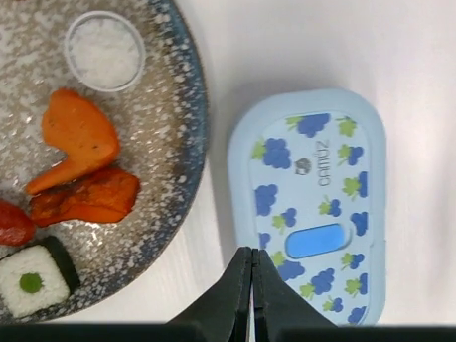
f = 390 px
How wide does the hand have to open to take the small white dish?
0.04 meters.
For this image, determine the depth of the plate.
0.23 meters.
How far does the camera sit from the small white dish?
0.21 meters.
